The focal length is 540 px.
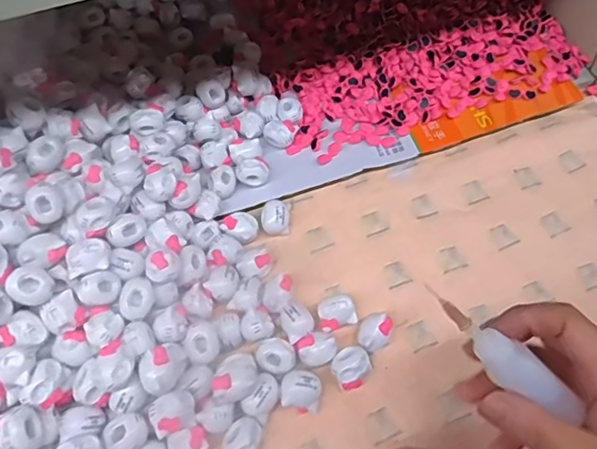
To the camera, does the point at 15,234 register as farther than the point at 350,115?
No

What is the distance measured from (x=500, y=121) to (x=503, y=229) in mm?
94

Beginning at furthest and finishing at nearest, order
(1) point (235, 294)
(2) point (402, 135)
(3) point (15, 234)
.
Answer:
(2) point (402, 135), (1) point (235, 294), (3) point (15, 234)

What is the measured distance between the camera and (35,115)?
0.370 m

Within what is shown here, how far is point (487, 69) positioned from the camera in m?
0.453

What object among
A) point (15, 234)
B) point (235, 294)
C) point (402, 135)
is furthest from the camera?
point (402, 135)

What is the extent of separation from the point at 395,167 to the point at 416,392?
0.167 meters

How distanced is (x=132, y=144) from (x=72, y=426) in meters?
0.177

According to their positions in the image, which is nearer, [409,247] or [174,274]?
[174,274]

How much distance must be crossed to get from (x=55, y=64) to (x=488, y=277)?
365mm

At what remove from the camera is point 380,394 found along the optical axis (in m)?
0.368

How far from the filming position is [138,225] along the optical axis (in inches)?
14.61

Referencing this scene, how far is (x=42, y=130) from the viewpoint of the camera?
376 millimetres

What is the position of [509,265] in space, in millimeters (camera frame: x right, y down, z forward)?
(155, 27, 398)

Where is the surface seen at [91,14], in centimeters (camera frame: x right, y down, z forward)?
(-18.5, -18.9, 47.1)

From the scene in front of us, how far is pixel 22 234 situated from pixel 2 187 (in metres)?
0.034

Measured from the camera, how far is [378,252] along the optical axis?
1.355 feet

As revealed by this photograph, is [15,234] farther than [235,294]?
No

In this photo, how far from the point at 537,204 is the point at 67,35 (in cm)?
41.2

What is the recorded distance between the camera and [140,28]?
0.500 m

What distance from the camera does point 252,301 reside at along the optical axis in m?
0.382

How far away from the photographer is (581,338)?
262mm

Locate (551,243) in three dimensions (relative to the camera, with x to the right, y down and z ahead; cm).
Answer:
(19.1, 1.2, 40.4)
